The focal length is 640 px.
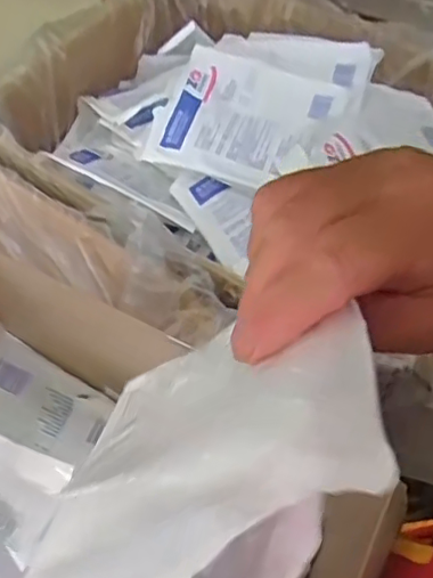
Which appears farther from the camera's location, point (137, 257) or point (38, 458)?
point (137, 257)

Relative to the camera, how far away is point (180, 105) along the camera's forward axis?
67.9cm

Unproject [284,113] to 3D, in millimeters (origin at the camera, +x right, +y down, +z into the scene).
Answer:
(64, -163, 667)

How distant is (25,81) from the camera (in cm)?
83.1

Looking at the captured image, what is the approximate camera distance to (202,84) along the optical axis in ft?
2.27

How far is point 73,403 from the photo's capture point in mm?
431

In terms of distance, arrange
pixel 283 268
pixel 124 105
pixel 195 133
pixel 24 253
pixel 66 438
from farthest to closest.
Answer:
pixel 124 105
pixel 24 253
pixel 195 133
pixel 66 438
pixel 283 268

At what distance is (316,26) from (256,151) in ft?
1.31

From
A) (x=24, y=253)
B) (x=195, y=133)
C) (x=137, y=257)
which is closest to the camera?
(x=137, y=257)

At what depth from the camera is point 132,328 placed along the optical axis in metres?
0.36

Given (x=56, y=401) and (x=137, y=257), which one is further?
(x=137, y=257)

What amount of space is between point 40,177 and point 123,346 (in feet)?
1.25

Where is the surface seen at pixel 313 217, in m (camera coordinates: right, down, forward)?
(0.032, -0.022, 0.220)

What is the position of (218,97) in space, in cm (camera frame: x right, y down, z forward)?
(0.1, -18.4, 68.9)

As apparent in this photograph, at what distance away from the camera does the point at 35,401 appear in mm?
427

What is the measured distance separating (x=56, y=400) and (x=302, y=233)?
27.2 centimetres

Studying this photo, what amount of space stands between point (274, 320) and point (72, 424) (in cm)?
25.0

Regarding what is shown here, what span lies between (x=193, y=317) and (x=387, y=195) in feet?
1.20

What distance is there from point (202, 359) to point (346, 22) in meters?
0.80

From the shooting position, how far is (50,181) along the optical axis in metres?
0.70

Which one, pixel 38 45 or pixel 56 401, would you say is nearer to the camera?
pixel 56 401

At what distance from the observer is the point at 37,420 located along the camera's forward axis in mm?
422

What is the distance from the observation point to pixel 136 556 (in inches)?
6.29
